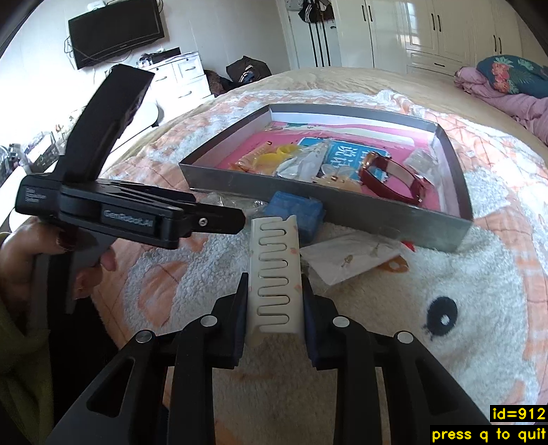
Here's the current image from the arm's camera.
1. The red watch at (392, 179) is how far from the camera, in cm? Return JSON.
{"estimate_cm": 20.8}
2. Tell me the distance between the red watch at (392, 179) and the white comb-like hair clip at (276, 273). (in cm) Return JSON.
{"estimate_cm": 17.8}
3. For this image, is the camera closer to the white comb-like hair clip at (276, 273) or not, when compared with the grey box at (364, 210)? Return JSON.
{"estimate": true}
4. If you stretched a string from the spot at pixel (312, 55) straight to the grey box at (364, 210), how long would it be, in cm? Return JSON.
{"estimate_cm": 356.1}
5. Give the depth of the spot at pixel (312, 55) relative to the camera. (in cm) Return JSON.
{"estimate_cm": 256.5}
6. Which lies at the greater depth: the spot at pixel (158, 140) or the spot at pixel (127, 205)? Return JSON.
{"estimate": "spot at pixel (158, 140)"}
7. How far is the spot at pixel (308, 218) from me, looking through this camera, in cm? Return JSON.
{"estimate_cm": 15.9}
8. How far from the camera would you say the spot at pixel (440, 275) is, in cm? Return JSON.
{"estimate_cm": 12.3}
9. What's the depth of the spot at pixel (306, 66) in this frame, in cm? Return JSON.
{"estimate_cm": 275.2}
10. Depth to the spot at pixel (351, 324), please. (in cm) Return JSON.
{"estimate_cm": 7.2}
